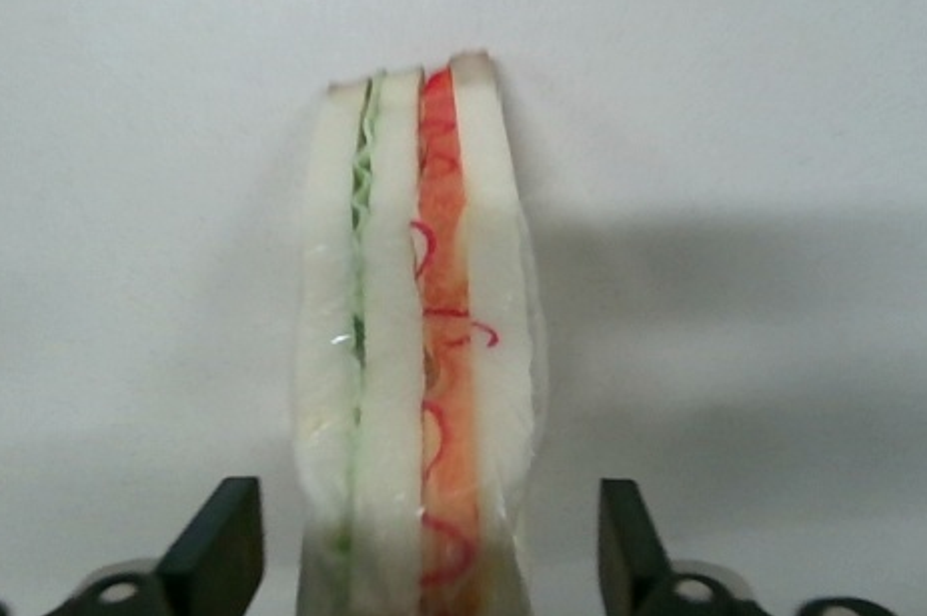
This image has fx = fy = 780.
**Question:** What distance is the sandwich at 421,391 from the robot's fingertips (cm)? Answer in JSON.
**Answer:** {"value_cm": 3.1}

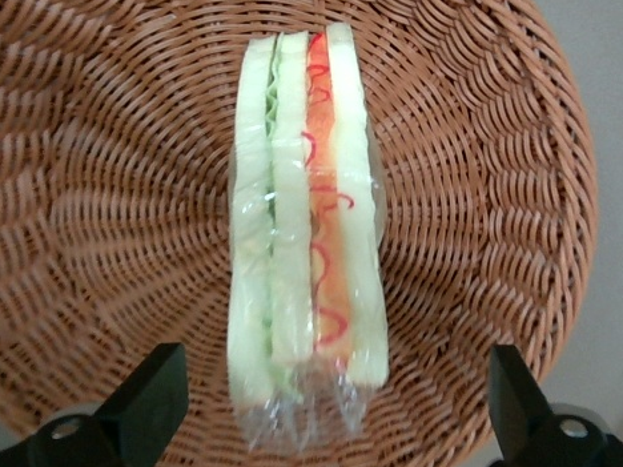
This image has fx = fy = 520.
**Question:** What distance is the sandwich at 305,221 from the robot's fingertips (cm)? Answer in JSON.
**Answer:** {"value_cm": 4.3}

